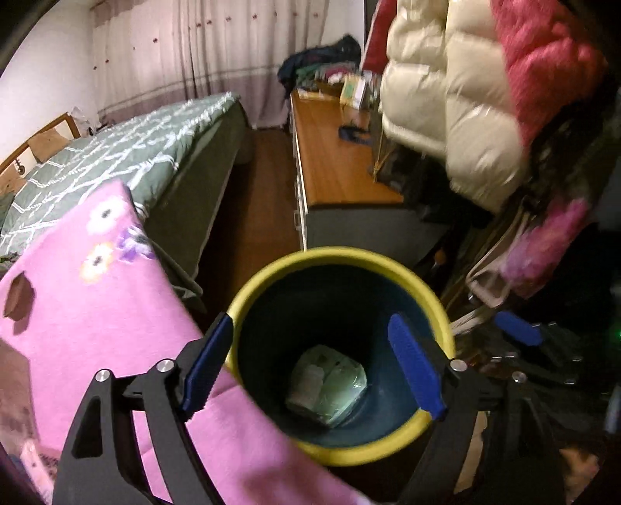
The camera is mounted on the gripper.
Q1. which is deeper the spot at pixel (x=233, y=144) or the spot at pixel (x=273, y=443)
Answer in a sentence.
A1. Of the two, the spot at pixel (x=233, y=144) and the spot at pixel (x=273, y=443), the farther is the spot at pixel (x=233, y=144).

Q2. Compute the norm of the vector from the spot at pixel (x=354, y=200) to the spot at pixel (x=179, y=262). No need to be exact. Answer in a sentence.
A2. The real-world distance between the spot at pixel (x=354, y=200) and the spot at pixel (x=179, y=262) is approximately 58 centimetres.

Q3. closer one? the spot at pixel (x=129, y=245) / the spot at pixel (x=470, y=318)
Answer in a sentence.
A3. Checking the spot at pixel (x=129, y=245) against the spot at pixel (x=470, y=318), the one with less depth is the spot at pixel (x=129, y=245).

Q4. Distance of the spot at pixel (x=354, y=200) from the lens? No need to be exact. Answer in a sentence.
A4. In this image, the depth of the spot at pixel (x=354, y=200) is roughly 57 centimetres.

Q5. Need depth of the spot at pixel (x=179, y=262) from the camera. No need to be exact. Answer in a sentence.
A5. Seen from the camera, the spot at pixel (x=179, y=262) lies at a depth of 72 centimetres.

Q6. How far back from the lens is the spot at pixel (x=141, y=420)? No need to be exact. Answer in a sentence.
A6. The spot at pixel (x=141, y=420) has a depth from the camera of 11 centimetres.

